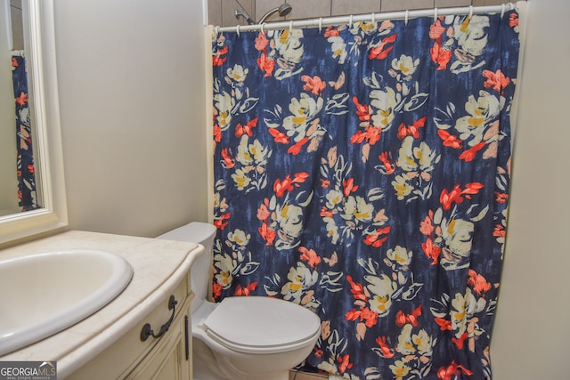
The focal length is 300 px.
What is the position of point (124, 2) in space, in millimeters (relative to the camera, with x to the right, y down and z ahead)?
(-587, -687, 1081)

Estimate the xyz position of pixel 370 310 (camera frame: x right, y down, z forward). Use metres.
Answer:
(0.44, 0.62, 1.54)

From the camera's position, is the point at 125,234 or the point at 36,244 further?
the point at 125,234

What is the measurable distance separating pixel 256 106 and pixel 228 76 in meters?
0.23

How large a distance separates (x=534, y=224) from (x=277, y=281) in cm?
117

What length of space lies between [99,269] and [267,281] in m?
1.06

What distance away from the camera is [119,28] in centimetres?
107

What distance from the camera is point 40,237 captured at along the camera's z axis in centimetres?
83

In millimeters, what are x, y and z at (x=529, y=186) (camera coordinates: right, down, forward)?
(991, -14, 1199)

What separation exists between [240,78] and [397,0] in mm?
1371

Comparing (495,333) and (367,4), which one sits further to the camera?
(367,4)

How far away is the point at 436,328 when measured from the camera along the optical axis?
4.87 ft

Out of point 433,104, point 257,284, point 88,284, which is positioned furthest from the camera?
point 257,284

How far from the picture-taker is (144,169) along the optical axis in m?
1.22

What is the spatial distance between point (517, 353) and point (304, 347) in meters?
0.86

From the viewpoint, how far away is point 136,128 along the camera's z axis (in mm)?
1167

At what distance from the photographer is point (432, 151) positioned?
1407 millimetres

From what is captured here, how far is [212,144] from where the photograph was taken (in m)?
1.69

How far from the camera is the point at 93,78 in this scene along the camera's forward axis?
38.3 inches

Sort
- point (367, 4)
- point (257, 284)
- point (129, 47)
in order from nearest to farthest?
point (129, 47) → point (257, 284) → point (367, 4)

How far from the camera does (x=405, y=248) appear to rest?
147cm

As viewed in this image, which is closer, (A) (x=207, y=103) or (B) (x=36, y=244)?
(B) (x=36, y=244)

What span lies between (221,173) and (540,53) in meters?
1.53
